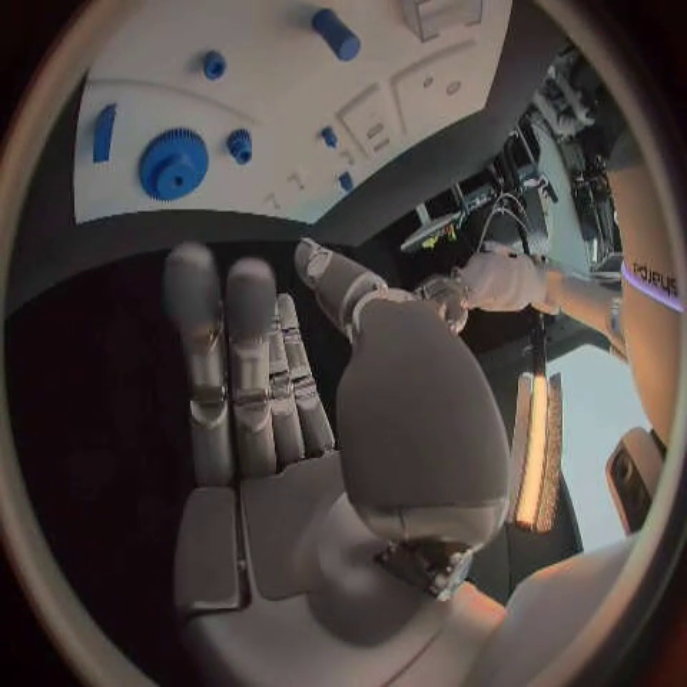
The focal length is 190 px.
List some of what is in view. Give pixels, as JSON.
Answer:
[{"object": "gear", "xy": [171, 165]}]

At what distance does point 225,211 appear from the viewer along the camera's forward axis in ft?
0.70

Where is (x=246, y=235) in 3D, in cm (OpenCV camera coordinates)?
(-16.7, -15.7, 30.9)

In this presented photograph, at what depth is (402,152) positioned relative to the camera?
27.0cm

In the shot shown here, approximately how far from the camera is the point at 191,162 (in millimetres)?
105

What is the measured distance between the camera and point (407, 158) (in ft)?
0.97

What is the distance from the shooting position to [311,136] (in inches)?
6.85

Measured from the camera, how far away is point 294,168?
8.34 inches

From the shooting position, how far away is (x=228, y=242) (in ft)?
0.95

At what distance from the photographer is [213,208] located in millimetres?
191

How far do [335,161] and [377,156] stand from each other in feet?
0.24

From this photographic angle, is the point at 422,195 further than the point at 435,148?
Yes

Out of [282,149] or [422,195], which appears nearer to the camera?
[282,149]

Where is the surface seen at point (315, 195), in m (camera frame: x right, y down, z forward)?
(-0.040, -0.205, 0.298)

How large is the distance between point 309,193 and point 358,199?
0.512ft

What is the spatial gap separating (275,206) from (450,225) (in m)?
1.64

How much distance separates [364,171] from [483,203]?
1.35 meters

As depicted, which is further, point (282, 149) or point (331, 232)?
point (331, 232)
